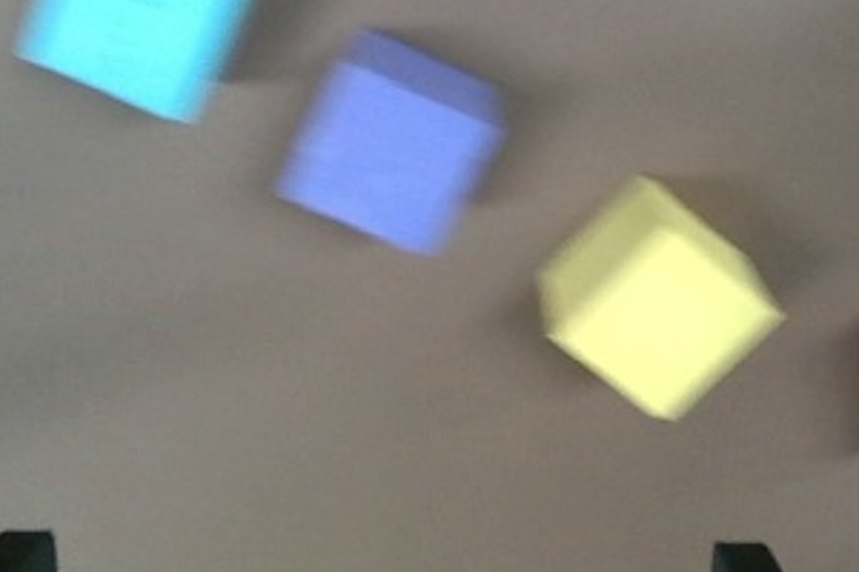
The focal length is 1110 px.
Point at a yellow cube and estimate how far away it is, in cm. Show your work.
Pixel: (654, 301)
Edges: (581, 232), (723, 373)
Span in the image = sqrt((723 - 581)**2 + (373 - 232)**2) = 200 px
Real span ~ 8.4 cm
Distance = focal length * real span / span in the image = 1110 * 8.4 / 200 = 46.6 cm
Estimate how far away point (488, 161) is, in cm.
47.7
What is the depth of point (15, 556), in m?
0.14
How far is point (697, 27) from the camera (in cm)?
45.7
